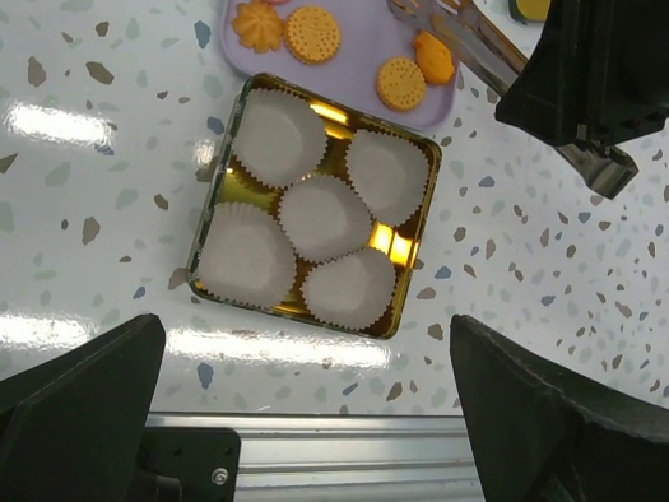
Question: Measure the cookies @ x=312, y=33 to the surface at x=530, y=111, straight line. Use cm.
Answer: 19.5 cm.

